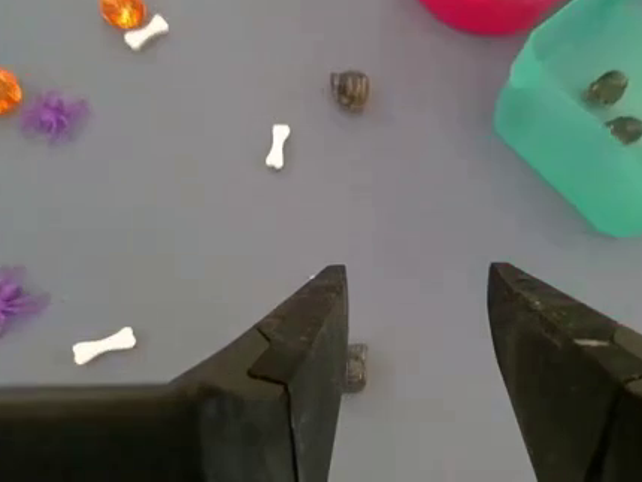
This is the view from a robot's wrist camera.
The forward distance from the fingertips along the approach axis to the small dark trinket seen at (350, 81) is 18.6 centimetres.
To reach the small dark trinket seen at (350, 81), the hand has to go left.
I can touch the pink bowl seen at (496, 3) with my fingertips by moving 6.3 centimetres to the right, 7.1 centimetres up and 21.3 centimetres forward.
To point right at the white bone seen at (121, 340), I need to shift 12.2 centimetres to the left and 7.4 centimetres down.
Only counting the approach direction, the white bone seen at (121, 340) is forward of the fingertip plane by 8.5 centimetres.
